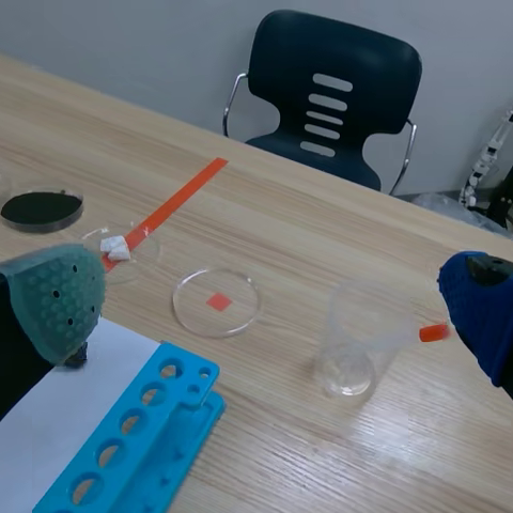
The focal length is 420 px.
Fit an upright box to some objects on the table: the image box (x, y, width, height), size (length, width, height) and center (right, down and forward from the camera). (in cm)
clear plastic cup: [315, 281, 102, 117], [7.1, 6.8, 9.2], [9.1, 8.2, 37.3] cm

